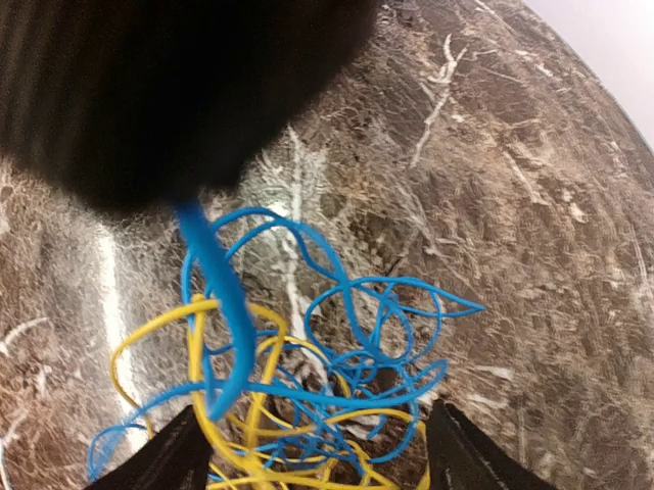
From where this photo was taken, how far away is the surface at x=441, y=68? Around 24.5 cm.
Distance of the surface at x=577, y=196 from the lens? Around 20.3 cm.
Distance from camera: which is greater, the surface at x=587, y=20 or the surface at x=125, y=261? The surface at x=587, y=20.
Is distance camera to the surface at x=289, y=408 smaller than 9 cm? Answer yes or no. No.
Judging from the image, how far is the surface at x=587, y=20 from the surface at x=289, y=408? Around 48.8 cm.
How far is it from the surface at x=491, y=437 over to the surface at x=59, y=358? Around 24.2 cm.
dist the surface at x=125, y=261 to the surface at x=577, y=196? Around 30.3 cm.
